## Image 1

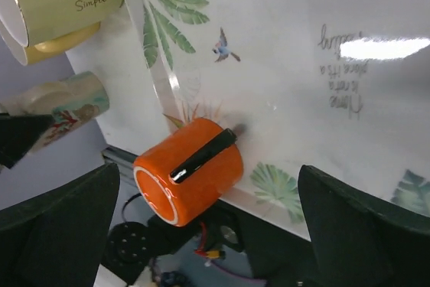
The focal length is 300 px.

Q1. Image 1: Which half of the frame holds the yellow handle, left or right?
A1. left

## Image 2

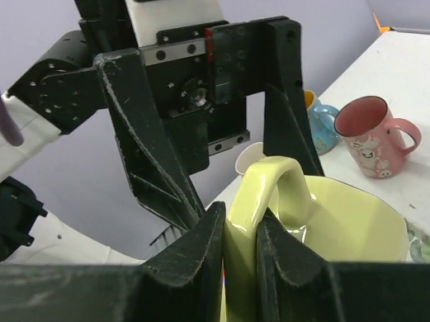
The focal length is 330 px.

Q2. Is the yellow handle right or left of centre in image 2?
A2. right

